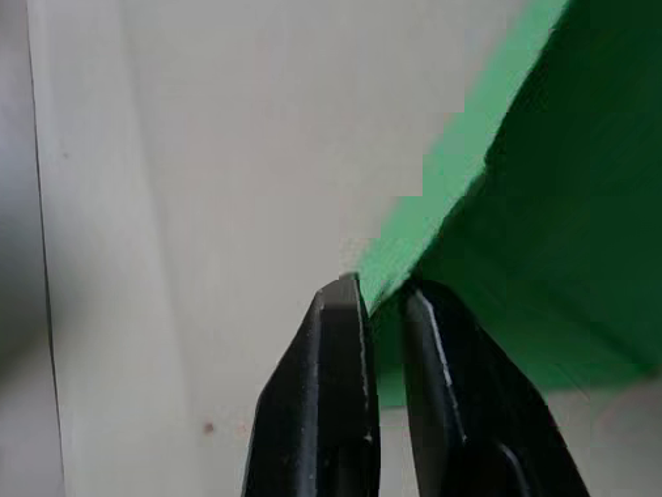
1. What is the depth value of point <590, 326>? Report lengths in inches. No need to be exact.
Around 4 in
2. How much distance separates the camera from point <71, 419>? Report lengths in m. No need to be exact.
Around 0.18 m
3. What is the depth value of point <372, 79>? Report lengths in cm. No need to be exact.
Around 16 cm
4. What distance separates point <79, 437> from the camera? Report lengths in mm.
Around 178 mm
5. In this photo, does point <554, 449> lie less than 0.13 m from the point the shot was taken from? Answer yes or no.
Yes
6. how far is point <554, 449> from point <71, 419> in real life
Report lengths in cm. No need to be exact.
Around 18 cm
